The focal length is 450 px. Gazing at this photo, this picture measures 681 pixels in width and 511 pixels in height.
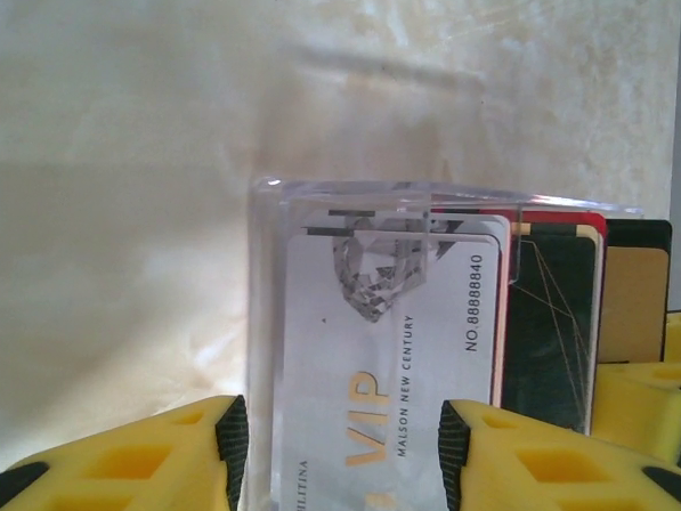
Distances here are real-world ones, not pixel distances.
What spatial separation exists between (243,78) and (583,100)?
0.780ft

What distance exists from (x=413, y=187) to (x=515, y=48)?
0.103 meters

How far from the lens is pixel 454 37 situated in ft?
0.600

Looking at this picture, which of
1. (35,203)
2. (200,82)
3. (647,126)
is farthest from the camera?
(647,126)

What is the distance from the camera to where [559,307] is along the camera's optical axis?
0.128 m

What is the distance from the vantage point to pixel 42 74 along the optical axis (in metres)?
0.091

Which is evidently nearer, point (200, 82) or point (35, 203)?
point (35, 203)

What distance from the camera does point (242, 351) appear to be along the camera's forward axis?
0.127 m

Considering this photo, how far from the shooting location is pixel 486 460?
67 mm

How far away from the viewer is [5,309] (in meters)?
0.090

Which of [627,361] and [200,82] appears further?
[627,361]

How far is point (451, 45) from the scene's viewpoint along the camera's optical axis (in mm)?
181

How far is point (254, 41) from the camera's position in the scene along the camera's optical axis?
12.3 centimetres

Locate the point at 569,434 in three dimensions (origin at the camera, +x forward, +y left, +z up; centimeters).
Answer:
(7.3, -3.8, -2.9)

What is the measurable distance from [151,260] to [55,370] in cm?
3.1

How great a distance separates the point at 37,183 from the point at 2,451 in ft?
0.182

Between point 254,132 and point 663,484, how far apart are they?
0.114 m

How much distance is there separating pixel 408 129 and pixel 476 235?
0.067 meters

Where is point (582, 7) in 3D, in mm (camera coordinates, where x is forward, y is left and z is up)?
(265, -144, 148)

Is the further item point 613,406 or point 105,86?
point 613,406

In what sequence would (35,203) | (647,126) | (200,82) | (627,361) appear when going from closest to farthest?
1. (35,203)
2. (200,82)
3. (627,361)
4. (647,126)

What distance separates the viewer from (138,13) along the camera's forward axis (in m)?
0.103

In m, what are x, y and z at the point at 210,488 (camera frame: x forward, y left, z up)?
(0.071, 0.021, -0.037)
